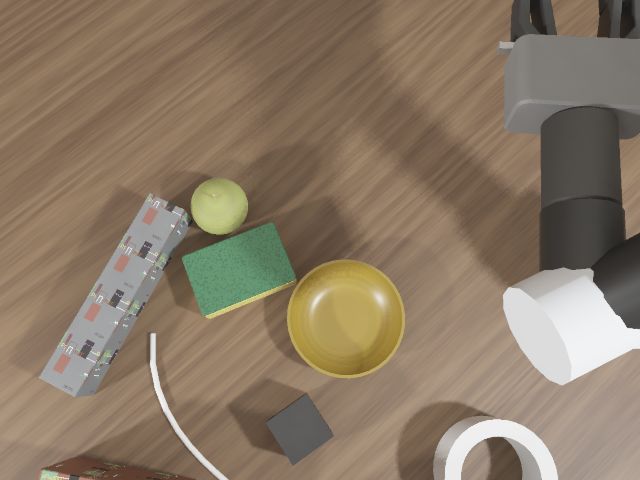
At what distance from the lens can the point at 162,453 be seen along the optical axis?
1.819 feet

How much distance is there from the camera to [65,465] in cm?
50.9

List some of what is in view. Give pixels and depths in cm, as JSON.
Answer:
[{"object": "block", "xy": [299, 429], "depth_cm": 51.9}, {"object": "box", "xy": [117, 298], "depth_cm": 54.4}]

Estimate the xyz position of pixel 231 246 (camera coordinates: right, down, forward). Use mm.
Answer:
(-92, 7, 571)

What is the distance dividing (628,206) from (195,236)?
1.619ft

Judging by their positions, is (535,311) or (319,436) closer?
(535,311)

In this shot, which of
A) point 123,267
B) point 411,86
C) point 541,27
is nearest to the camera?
point 541,27

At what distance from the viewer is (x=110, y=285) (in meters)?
0.546

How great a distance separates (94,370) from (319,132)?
35.2 cm

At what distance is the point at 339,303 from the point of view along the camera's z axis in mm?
591

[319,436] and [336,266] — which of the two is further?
[336,266]

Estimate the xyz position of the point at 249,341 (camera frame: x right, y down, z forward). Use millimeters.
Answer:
(-75, 108, 583)

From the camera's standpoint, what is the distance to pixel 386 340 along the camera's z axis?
1.876 feet

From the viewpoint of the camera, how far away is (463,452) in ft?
1.693

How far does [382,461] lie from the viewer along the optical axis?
55.8 cm

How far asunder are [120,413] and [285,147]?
13.29 inches

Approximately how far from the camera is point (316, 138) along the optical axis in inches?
25.20

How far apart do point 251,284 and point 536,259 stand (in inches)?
12.46
